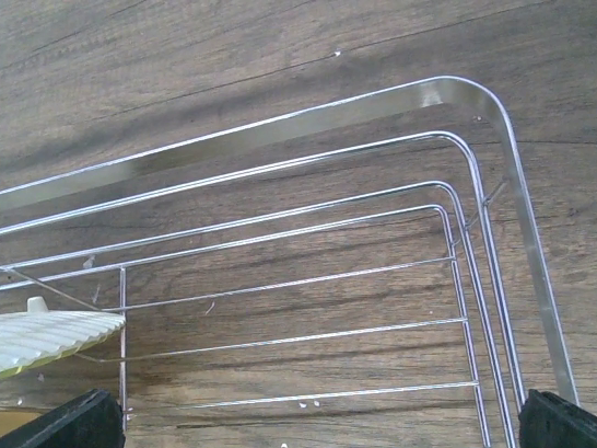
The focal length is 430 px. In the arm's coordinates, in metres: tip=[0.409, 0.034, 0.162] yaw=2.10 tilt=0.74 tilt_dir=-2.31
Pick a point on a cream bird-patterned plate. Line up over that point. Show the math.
Cream bird-patterned plate: at (6, 344)
Spot straight below the gripper: (390, 393)
Offset right in the image ≈ -0.133 m
Offset up in the image ≈ 0.020 m
Image right, in the arm's axes = (cos(yaw), sin(yaw)) = (cos(2.10), sin(2.10)) = (-0.505, 0.863)
Image up, in the arm's axes = (-sin(yaw), cos(yaw)) = (-0.863, -0.505)
Move = offset right * image right + offset up * image up = -0.133 * (-0.505, 0.863) + 0.020 * (-0.863, -0.505) = (0.050, -0.125) m
New position = tip + move = (0.409, 0.034) + (0.050, -0.125) = (0.459, -0.091) m
Length of the move = sqrt(0.050^2 + (-0.125)^2) = 0.135 m
Lined up before moving (within 0.02 m)? 0.135 >= 0.02, so no
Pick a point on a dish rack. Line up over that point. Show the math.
Dish rack: at (395, 298)
Spot straight below the gripper: (390, 393)
Offset right in the image ≈ 0.005 m
Offset up in the image ≈ 0.052 m
Image right, in the arm's axes = (cos(yaw), sin(yaw)) = (cos(2.10), sin(2.10)) = (-0.505, 0.863)
Image up, in the arm's axes = (-sin(yaw), cos(yaw)) = (-0.863, -0.505)
Move = offset right * image right + offset up * image up = 0.005 * (-0.505, 0.863) + 0.052 * (-0.863, -0.505) = (-0.047, -0.022) m
New position = tip + move = (0.409, 0.034) + (-0.047, -0.022) = (0.362, 0.012) m
Length of the move = sqrt((-0.047)^2 + (-0.022)^2) = 0.052 m
Lined up before moving (within 0.02 m)? 0.052 >= 0.02, so no
